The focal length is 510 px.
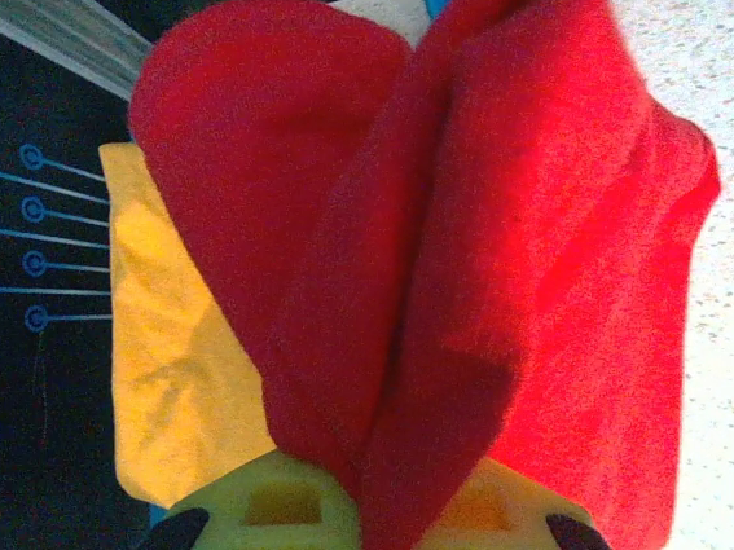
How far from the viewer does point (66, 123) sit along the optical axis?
376 millimetres

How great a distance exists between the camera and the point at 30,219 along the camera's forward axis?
33.8cm

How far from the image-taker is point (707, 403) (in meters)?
0.299

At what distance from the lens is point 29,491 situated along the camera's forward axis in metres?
0.315

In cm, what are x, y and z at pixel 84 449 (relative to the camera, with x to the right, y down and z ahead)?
(-20.1, 12.5, 35.8)

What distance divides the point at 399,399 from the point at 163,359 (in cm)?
22.6

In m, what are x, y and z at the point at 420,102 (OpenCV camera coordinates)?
(0.007, -0.024, 0.071)

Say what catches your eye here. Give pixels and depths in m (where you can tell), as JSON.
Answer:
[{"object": "yellow shirt", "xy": [175, 350], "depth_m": 0.263}, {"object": "red t-shirt", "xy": [473, 247]}]

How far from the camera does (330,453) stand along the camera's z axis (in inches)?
2.85

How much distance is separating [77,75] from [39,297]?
17.8 cm

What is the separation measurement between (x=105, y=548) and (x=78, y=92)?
0.344m

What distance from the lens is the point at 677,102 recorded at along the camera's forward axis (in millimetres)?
314

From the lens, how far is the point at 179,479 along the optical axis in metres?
0.262

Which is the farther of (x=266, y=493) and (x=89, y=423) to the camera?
(x=89, y=423)

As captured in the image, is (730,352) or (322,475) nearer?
(322,475)

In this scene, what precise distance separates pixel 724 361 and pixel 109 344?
42.5 centimetres

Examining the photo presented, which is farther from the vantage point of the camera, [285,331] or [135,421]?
[135,421]

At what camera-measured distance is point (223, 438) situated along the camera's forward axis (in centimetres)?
25.8
